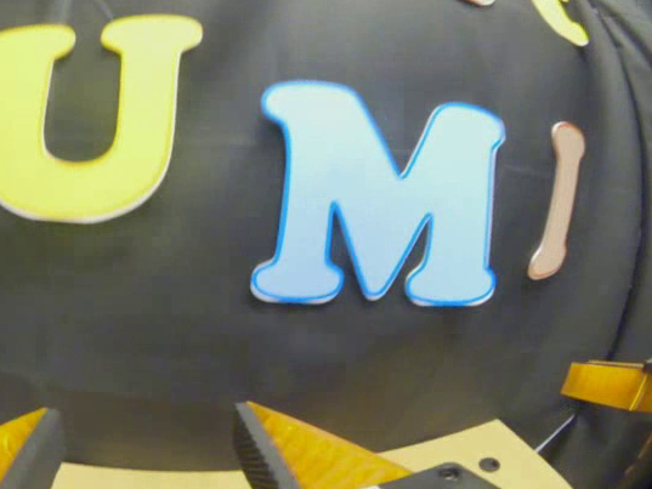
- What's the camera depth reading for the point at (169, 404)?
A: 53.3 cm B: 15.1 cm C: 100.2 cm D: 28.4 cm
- A
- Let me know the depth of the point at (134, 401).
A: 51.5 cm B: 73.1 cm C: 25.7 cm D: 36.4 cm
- A
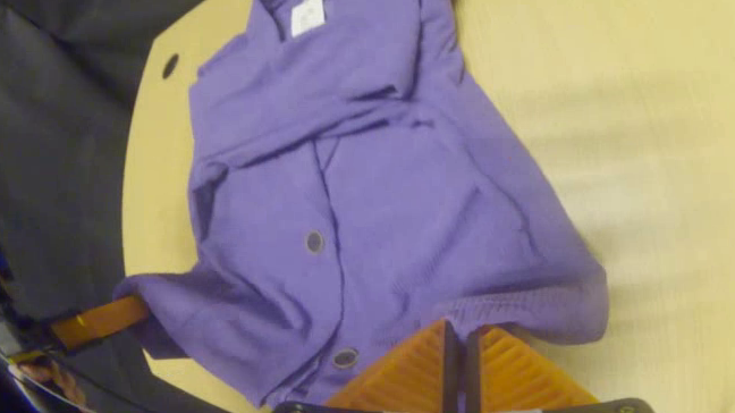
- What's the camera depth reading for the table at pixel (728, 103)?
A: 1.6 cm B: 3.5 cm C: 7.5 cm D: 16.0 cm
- D
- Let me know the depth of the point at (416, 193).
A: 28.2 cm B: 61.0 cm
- A
